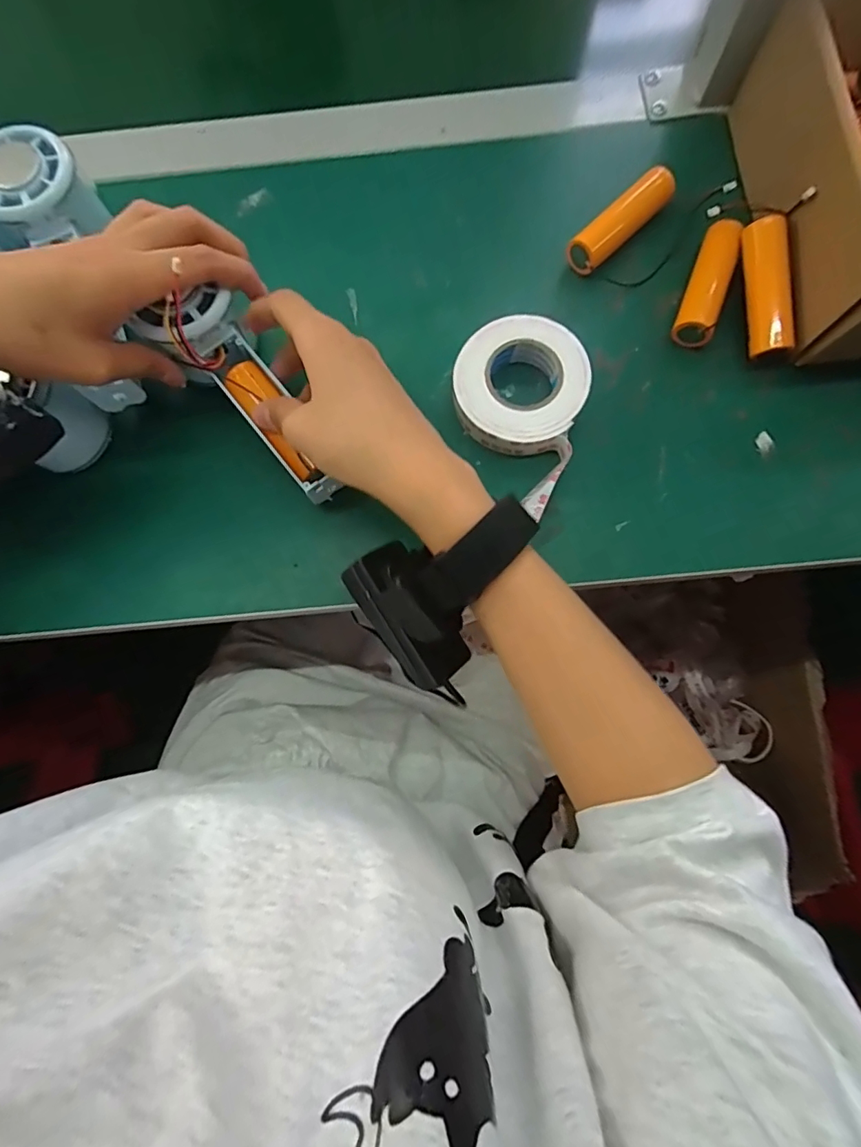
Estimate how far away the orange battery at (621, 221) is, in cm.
31.0
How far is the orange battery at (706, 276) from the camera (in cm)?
30.1
